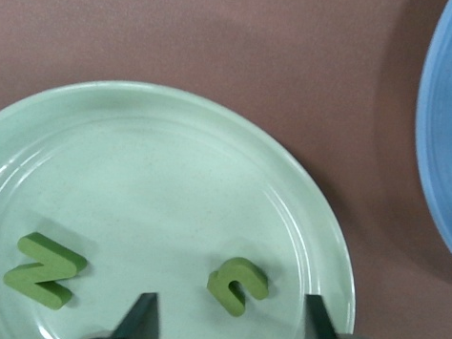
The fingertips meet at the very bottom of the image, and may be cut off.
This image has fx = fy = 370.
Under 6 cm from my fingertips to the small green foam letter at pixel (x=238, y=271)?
Yes
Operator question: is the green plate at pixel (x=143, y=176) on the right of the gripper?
No
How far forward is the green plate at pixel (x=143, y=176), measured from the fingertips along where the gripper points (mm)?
Approximately 14 mm.
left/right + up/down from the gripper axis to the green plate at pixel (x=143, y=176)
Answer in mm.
Left: 41 mm / up: 65 mm.
